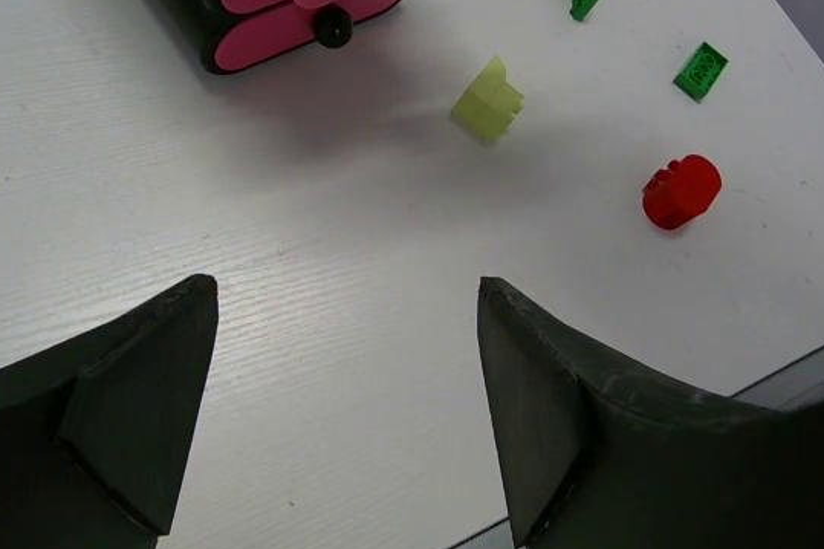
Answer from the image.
Up or down: where is the small red lego at pixel (x=681, y=191) in the image relative to the green brick at pixel (x=702, y=71)? down
If the robot picked up the small red lego at pixel (x=681, y=191) and carried it over to the pale yellow lego at pixel (x=491, y=101), would it move up or down in the image? up
If the fingers spread to 0.056 m, is the pale yellow lego at pixel (x=491, y=101) too wide for them? Write 1 for yes and 0 for no. 0
Does the small red lego at pixel (x=681, y=191) measure wider than 0.03 m? Write 1 for yes and 0 for no. 1
quick one: does the green brick at pixel (x=702, y=71) move right or left to get to the pale yellow lego at pixel (x=491, y=101)? left
Using the pale yellow lego at pixel (x=491, y=101) as the anchor, say whether the small red lego at pixel (x=681, y=191) is right or left of it in the image. right
